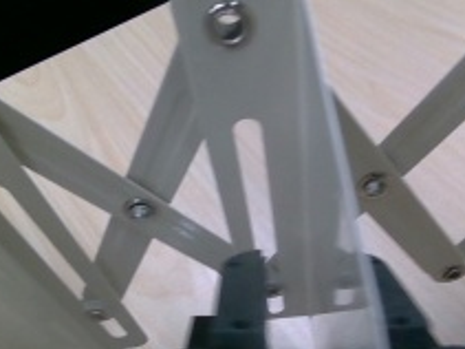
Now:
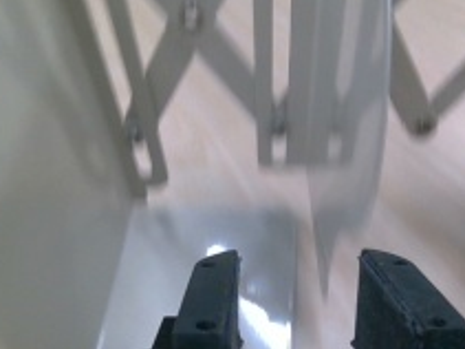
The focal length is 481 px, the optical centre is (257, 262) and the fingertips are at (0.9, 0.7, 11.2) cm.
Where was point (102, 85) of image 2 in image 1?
[43, 275]
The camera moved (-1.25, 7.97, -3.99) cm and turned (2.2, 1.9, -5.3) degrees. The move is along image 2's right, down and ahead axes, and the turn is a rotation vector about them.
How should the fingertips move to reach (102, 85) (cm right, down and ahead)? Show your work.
Match in image 1: (43, 275)
Lens distortion: small
With the camera's turn undone = (43, 275) rotated by (-2.2, -1.9, 5.3) degrees = (22, 273)
Disparity in y = 273 - 85 = 188 px
Pixels from centre = 273 - 262 = 11 px
Depth = (focal length * move down - pixels from centre * move ahead) / disparity = (481 * 7.97 - 11 * (-3.99)) / 188 = (3833.57 - (-43.89)) / 188 = 3877.46 / 188 = 20.6 cm
Right of the camera = (x - centre x) * depth / focal length = (102 - 257) * 20.6 / 481 = -6.6 cm
Down from the camera = (y - centre y) * depth / focal length = (85 - 262) * 20.6 / 481 = -7.6 cm
From the fingertips = (right, down, depth) - fingertips = (-6.6, -7.6, 20.6) - (0.9, 0.7, 11.2) = (-7.5, -8.3, 9.4) cm
Between the fingers? no
